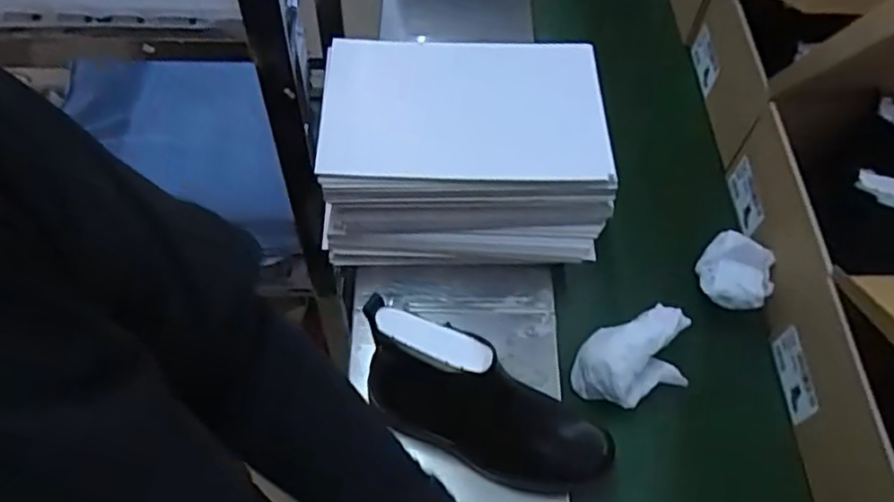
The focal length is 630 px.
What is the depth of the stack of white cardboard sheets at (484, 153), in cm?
73.4
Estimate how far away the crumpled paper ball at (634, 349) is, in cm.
69.3
